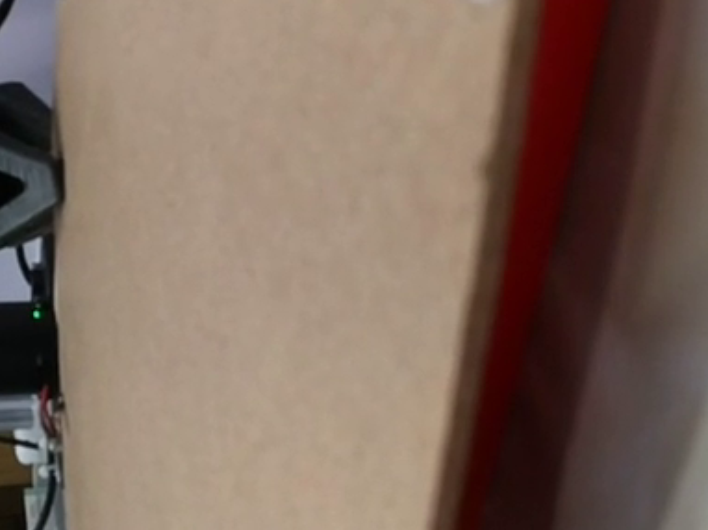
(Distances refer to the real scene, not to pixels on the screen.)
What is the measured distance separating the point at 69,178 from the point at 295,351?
232mm

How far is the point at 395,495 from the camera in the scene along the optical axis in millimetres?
101

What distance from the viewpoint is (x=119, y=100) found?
23.9cm

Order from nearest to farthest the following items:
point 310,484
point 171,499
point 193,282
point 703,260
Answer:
point 703,260 < point 310,484 < point 193,282 < point 171,499

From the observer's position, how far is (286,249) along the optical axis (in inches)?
5.05

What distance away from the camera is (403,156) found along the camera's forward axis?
9.5 centimetres

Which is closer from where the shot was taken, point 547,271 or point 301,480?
point 547,271

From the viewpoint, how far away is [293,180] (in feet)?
0.41

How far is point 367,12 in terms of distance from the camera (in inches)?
4.00

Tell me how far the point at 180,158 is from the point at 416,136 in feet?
0.32

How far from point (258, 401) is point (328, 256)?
0.04 metres

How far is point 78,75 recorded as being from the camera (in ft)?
1.02

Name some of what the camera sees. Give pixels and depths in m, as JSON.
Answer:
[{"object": "board", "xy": [284, 262], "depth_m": 0.129}, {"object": "red strip", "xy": [560, 167], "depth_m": 0.094}]

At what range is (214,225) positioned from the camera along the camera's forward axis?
6.34 inches

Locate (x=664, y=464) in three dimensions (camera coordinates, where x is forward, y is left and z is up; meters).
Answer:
(0.084, -0.028, -0.018)

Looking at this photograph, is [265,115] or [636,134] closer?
[636,134]

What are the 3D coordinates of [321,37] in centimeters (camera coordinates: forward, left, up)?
(11.4, 0.4, 2.8)

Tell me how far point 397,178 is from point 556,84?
1.9 cm
